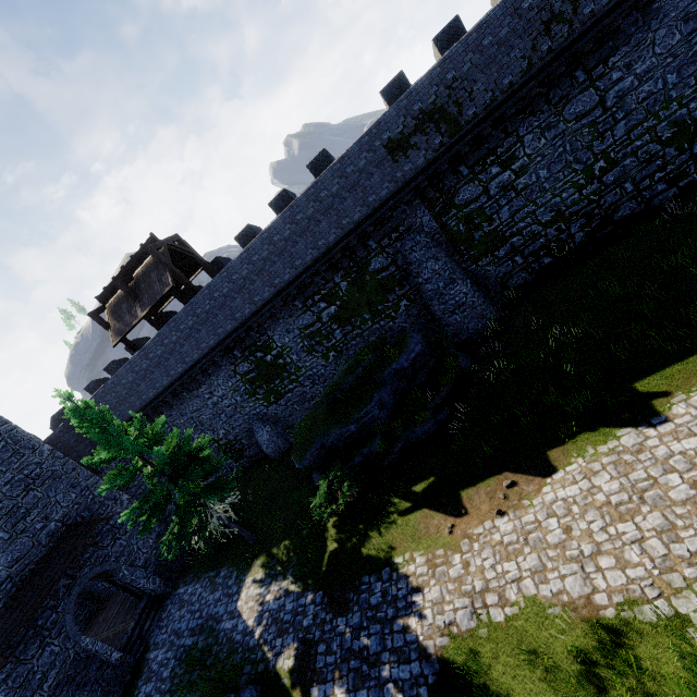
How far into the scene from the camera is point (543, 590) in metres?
7.95

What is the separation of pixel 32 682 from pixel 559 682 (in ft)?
65.0

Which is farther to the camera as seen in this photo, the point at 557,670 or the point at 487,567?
the point at 487,567

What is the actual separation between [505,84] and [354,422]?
14370mm

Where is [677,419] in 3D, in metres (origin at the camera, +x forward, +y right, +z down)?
(8.61, 8.14, 1.76)

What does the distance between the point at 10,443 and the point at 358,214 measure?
20.9m

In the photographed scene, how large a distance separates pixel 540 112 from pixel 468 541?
1598 cm

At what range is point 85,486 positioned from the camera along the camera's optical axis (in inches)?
760

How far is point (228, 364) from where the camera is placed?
20844 mm

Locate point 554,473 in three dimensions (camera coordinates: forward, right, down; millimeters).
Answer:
(9797, 5802, 3505)

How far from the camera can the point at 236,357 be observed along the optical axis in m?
20.6

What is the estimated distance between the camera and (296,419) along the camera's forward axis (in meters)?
22.7

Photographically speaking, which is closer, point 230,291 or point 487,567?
point 487,567

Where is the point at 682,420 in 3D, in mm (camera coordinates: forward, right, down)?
(8516, 8156, 1770)

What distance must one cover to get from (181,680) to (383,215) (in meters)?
21.0

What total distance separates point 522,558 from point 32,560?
20841mm

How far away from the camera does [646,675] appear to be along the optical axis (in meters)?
5.96

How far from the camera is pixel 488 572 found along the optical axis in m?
8.98

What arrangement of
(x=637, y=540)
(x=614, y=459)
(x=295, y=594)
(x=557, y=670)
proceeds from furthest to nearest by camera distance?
1. (x=295, y=594)
2. (x=614, y=459)
3. (x=637, y=540)
4. (x=557, y=670)

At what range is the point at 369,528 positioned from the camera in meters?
12.7

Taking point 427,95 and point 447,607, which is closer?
point 447,607

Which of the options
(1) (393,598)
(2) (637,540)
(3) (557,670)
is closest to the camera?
(3) (557,670)

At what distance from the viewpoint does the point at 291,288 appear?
17734 mm
